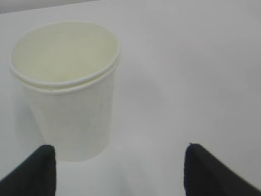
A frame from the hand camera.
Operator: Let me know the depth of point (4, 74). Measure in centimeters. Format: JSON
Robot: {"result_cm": 29.7}
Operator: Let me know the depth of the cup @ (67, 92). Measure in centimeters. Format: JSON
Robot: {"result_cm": 15.9}
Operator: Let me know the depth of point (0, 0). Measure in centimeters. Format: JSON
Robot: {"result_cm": 40.1}
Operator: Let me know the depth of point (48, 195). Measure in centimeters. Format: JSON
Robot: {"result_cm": 10.3}
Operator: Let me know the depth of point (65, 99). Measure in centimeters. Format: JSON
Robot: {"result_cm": 16.4}
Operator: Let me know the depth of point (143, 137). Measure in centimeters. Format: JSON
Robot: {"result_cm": 24.0}
